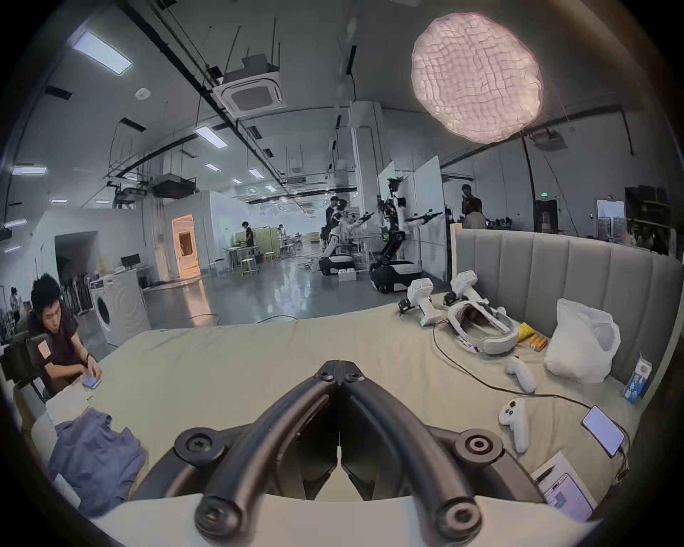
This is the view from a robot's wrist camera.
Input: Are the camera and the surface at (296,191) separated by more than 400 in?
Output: no
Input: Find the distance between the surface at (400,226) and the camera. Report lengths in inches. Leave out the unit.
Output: 97.2
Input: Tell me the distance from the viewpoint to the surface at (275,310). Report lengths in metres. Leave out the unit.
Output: 2.481
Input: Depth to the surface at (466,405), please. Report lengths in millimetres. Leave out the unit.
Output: 342
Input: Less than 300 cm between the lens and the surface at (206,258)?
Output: no
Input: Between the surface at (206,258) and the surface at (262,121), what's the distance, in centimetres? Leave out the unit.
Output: 486.9
